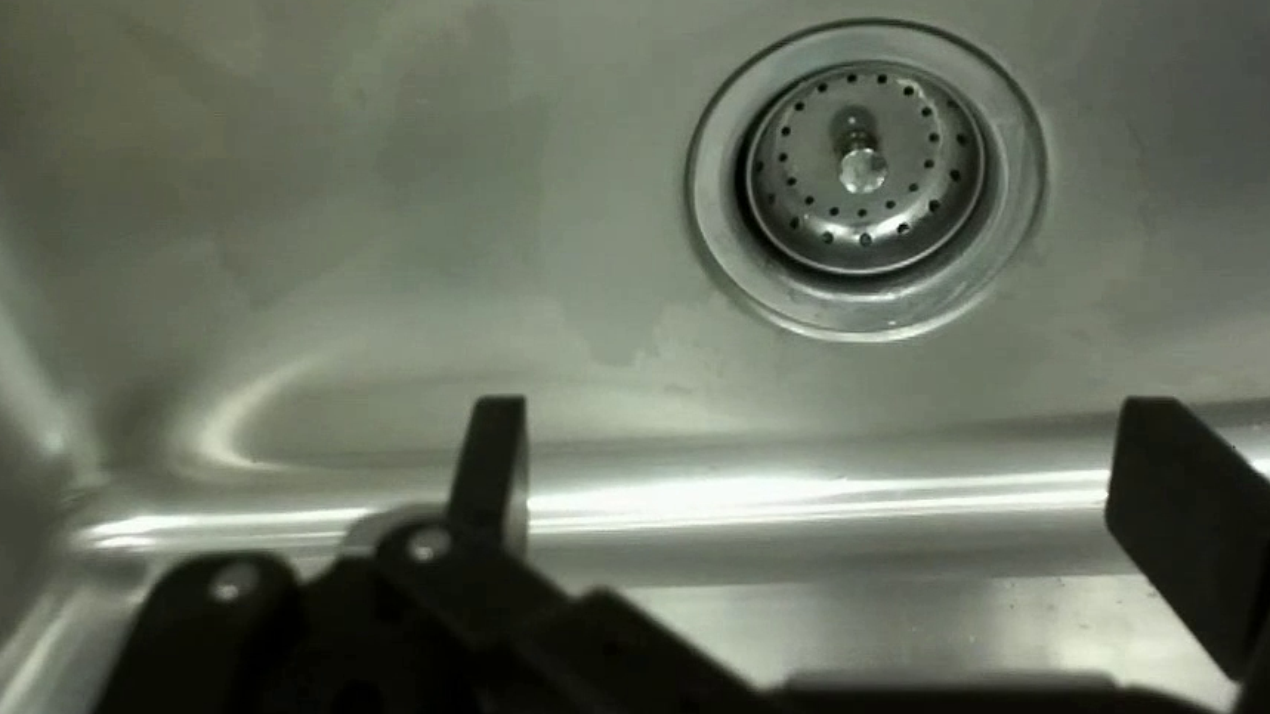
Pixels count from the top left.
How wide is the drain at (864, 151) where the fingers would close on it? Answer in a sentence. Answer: A grasp on the drain at (864, 151) requires a jaw opening of about 0.114 meters.
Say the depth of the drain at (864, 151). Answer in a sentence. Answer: From the viewpoint of this photo, the drain at (864, 151) is 0.360 meters away.
